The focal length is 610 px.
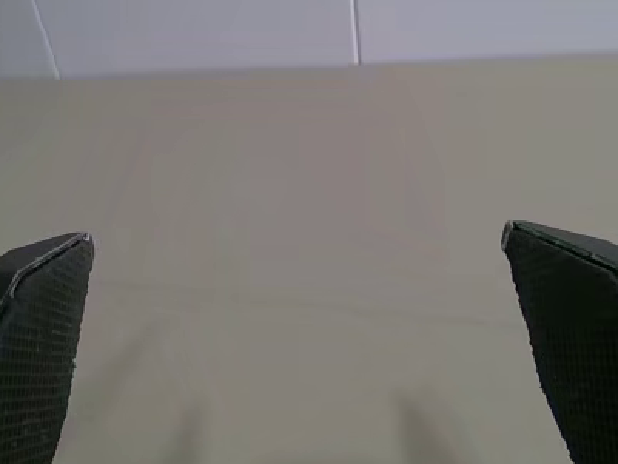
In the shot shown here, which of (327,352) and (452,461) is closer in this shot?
(452,461)

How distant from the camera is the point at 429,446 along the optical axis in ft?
0.674

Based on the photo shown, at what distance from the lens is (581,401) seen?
8.5 centimetres

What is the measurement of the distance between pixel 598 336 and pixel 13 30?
0.805 metres

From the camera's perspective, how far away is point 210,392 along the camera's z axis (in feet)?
0.774

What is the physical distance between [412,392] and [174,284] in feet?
0.434

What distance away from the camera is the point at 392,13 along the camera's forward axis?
0.587 m

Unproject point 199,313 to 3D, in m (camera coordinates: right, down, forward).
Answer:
(-0.050, 0.038, 0.278)

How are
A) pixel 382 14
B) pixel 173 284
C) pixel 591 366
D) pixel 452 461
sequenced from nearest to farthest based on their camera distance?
1. pixel 591 366
2. pixel 452 461
3. pixel 173 284
4. pixel 382 14

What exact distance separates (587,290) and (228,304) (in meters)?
0.213

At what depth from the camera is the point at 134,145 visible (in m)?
0.489

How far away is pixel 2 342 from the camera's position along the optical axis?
6.6cm

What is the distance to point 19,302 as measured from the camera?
0.233 feet

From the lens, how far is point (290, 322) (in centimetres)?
26.5

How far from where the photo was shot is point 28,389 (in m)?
0.073

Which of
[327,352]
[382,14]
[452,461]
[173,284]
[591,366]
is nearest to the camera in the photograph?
[591,366]

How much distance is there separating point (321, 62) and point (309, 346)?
442 mm

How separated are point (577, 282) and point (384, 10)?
1.802 ft

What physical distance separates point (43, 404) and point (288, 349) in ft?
0.580

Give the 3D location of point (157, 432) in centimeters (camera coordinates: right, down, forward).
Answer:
(-5.5, 7.4, 22.2)

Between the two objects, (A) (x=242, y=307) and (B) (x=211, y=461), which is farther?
(A) (x=242, y=307)

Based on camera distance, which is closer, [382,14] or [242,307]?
[242,307]

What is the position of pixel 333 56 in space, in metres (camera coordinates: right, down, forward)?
(0.026, -0.181, 0.624)
